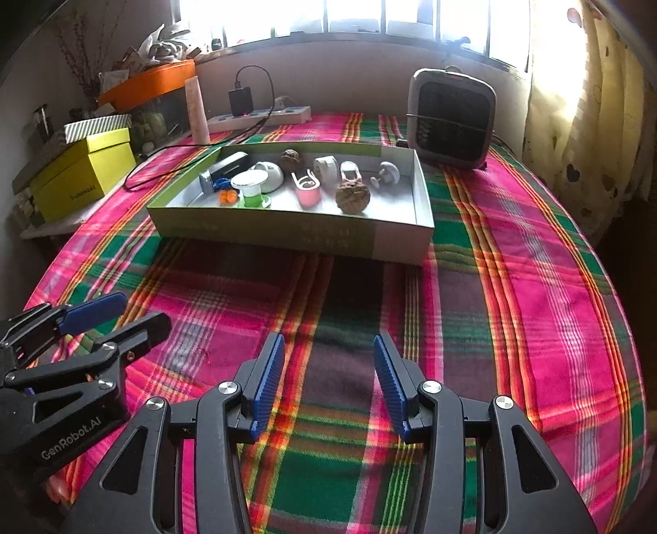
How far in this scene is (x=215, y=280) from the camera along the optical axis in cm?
17.2

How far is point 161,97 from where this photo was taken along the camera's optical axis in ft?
1.28

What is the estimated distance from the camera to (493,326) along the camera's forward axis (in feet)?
0.45

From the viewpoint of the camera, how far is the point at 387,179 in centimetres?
23.9

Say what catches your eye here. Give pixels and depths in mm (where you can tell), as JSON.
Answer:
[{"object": "small heater", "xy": [449, 117], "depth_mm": 244}, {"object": "walnut", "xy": [352, 197], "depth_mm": 198}, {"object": "yellow box", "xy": [82, 173]}, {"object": "green-and-white spool", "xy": [250, 187], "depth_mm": 205}, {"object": "shallow green-sided box", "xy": [287, 228], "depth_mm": 171}, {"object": "pink holder", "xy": [308, 192], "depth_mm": 217}]

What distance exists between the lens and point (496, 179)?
0.28 meters

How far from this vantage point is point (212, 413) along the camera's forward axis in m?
0.06

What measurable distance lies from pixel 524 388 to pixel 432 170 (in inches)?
10.46

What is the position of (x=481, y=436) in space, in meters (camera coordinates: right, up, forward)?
(0.052, -0.054, 0.060)

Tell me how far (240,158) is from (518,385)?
331 mm

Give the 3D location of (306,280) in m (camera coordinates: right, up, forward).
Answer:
(-0.013, -0.004, 0.169)

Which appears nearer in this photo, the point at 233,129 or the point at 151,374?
the point at 151,374

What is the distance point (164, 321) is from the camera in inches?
4.74

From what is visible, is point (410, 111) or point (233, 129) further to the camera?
point (233, 129)

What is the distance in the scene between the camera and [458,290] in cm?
15.9

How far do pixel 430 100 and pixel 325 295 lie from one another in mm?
277

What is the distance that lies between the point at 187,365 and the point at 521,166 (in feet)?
1.84

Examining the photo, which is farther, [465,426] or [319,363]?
[319,363]
